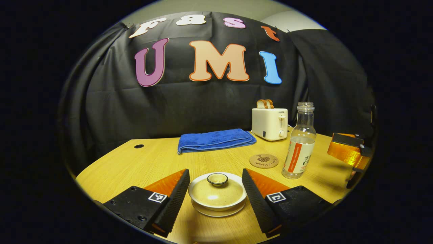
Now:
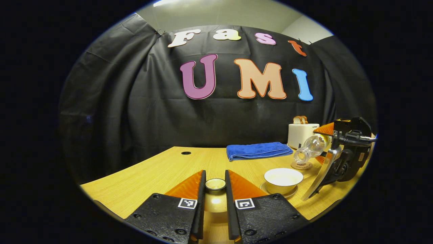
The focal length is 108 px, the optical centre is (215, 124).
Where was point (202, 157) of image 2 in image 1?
[152, 150]
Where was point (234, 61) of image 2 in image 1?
[190, 43]
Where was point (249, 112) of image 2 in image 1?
[204, 96]
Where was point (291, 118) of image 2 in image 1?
[254, 102]
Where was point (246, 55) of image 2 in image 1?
[206, 37]
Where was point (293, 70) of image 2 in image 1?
[260, 52]
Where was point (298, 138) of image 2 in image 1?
[262, 124]
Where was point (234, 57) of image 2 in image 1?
[191, 39]
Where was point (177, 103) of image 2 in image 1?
[129, 93]
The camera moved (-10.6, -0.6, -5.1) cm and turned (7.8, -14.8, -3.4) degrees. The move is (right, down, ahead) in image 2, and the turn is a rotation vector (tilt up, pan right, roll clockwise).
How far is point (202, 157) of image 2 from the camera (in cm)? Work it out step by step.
Match in image 1: (152, 150)
Lens distortion: too large to triangulate
Estimated depth ≈ 47.6 cm
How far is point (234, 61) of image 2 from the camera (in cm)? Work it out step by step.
Match in image 1: (190, 43)
Lens distortion: too large to triangulate
Estimated depth ≈ 58.6 cm
